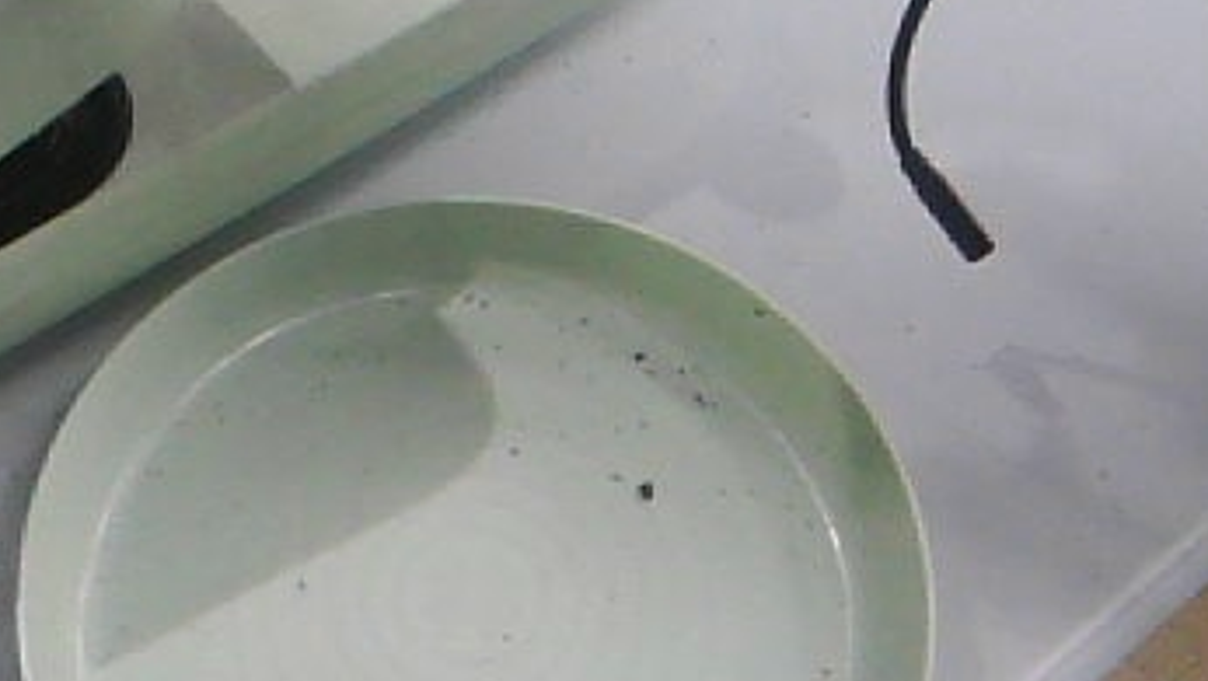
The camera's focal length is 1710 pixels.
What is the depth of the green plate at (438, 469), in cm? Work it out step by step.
Actual span ≈ 18.5 cm
Edge pixels: (42, 475), (927, 622)
Span in the image = √((927 − 42)² + (622 − 475)²) = 897 px
Distance from the camera = focal length × actual span ÷ span in the image = 1710 × 18.5 ÷ 897 = 35.3 cm
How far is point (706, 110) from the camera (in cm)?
43.6
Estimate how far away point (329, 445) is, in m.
0.379
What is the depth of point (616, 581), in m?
0.365
